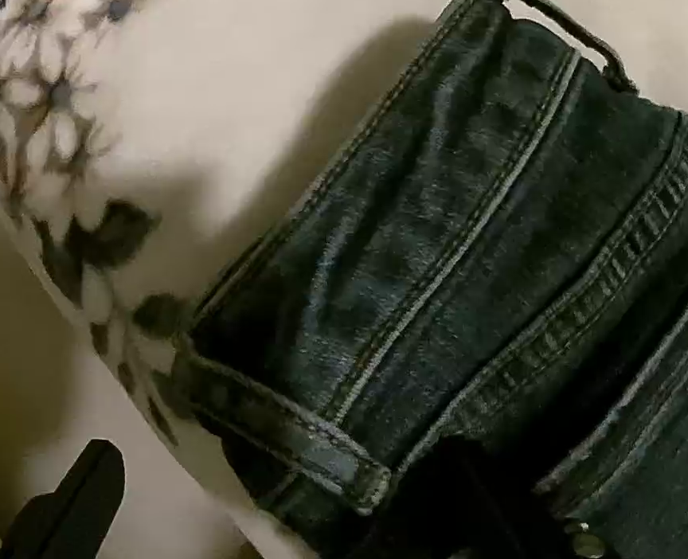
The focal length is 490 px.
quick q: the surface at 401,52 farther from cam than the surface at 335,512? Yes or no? yes
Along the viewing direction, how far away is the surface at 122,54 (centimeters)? 14.0 centimetres
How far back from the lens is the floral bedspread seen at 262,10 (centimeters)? 14.3 centimetres
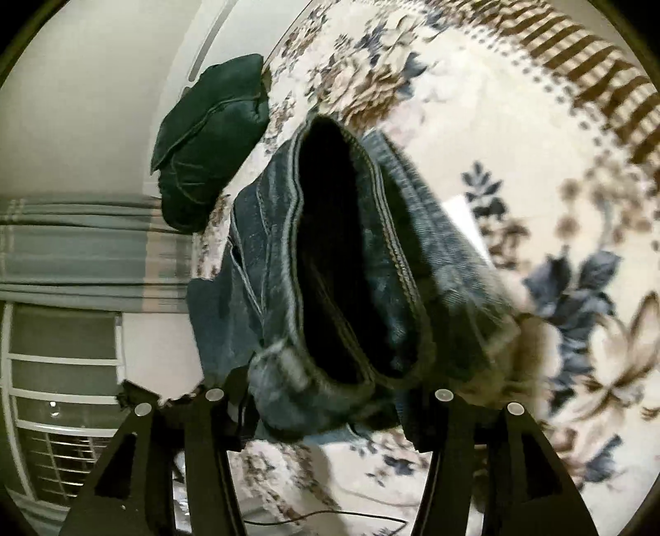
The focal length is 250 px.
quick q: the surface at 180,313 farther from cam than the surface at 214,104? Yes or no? yes
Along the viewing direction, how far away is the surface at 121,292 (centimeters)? 121.8 centimetres
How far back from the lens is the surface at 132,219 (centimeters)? 142.0 centimetres
